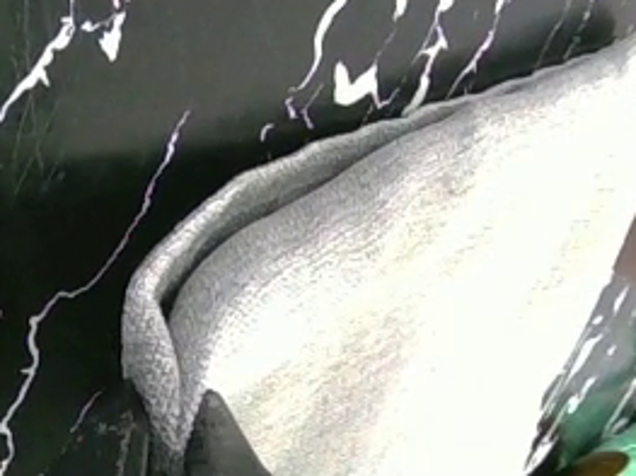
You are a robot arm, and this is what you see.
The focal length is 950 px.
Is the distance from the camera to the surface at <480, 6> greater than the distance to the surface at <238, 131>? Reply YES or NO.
YES
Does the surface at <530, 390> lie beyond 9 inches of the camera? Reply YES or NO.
YES
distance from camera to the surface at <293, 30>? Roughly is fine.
Approximately 7 inches
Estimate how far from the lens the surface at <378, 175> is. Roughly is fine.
Approximately 8 inches
